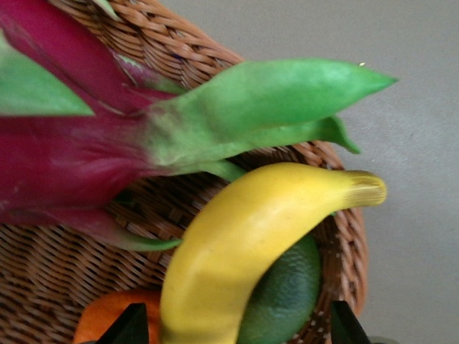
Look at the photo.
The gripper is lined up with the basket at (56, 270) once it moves 0.132 metres to the left and 0.001 metres up.
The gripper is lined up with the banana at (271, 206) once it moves 0.015 metres to the right and 0.058 metres up.
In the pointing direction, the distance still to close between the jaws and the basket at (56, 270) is 0.056 metres.
